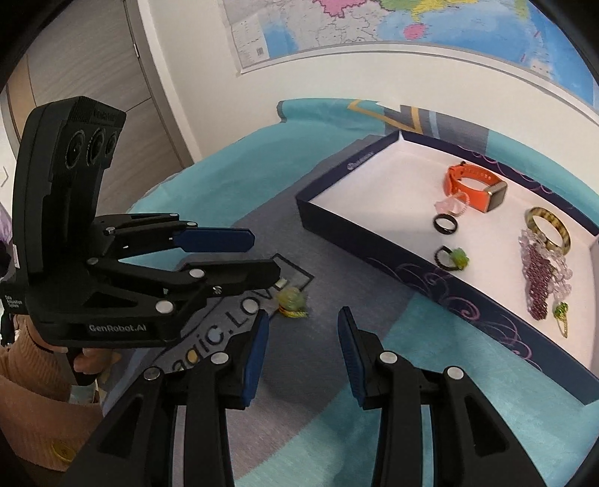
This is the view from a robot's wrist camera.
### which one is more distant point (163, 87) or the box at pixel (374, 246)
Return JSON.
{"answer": "point (163, 87)"}

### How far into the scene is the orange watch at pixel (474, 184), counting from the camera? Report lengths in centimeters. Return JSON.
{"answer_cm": 18.4}

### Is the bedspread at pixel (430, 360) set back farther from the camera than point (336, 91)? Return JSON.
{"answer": false}

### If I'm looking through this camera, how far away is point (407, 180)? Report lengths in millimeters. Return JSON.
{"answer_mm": 207}

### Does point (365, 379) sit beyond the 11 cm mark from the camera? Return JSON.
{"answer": false}

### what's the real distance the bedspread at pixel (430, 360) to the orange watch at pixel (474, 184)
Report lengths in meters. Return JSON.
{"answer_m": 0.193}

